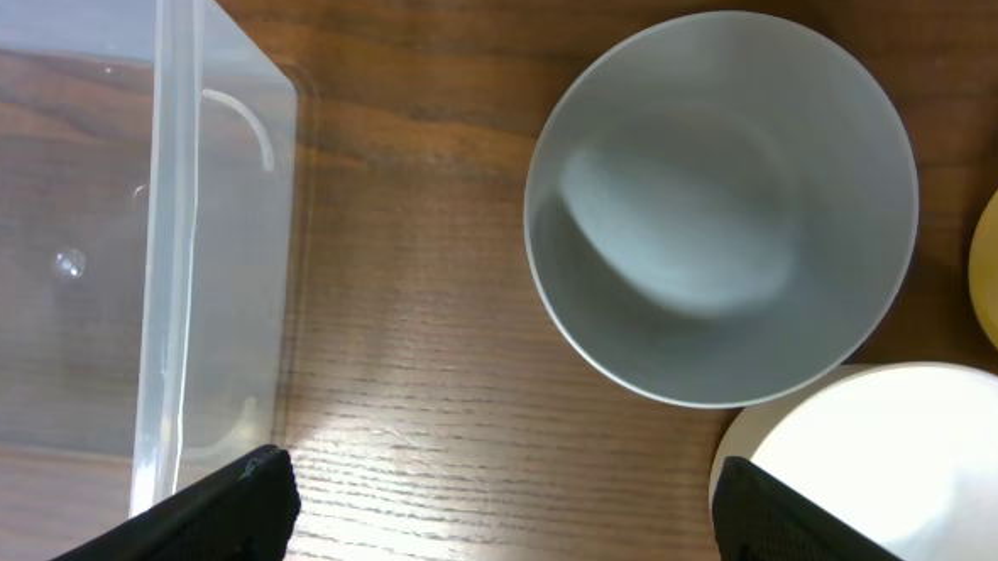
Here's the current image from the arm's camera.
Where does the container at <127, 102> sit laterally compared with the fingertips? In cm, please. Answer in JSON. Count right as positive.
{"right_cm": -14.4}
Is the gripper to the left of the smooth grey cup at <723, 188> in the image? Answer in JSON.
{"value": true}
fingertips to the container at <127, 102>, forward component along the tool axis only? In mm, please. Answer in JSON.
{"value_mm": 150}
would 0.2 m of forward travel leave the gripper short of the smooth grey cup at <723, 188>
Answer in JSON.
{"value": false}
